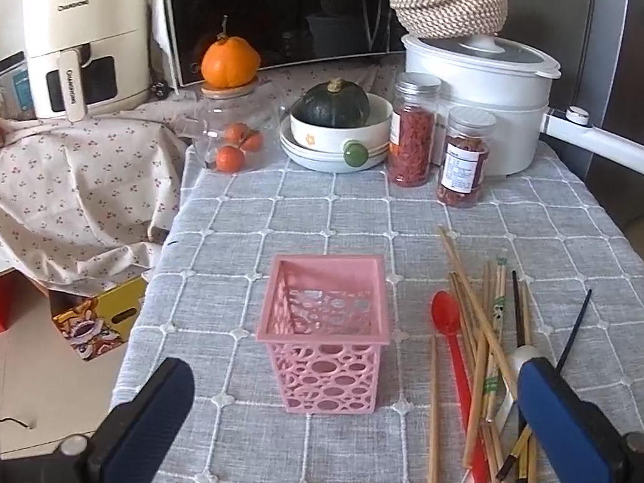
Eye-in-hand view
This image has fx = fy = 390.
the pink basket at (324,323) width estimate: 7.7 centimetres
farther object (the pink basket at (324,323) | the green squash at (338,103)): the green squash
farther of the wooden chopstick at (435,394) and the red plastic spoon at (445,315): the red plastic spoon
